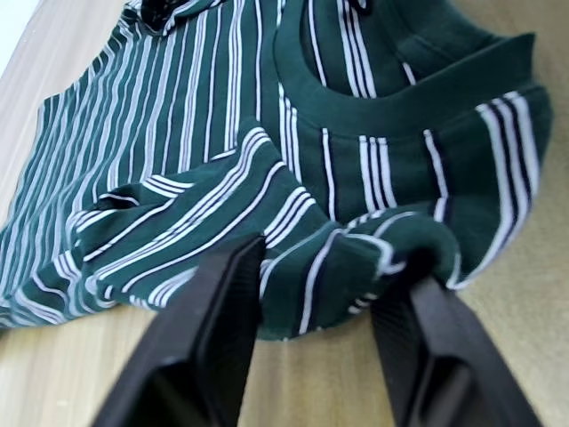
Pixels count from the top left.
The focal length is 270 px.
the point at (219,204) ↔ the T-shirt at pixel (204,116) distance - 78 millimeters.
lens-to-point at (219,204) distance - 142 millimeters.
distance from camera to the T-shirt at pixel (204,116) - 182 millimeters.
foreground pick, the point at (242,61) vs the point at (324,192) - The point at (324,192).
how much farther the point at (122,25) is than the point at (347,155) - 171 millimeters.
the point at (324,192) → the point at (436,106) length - 54 millimeters.
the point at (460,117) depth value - 102 millimeters.
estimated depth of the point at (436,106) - 106 millimeters.
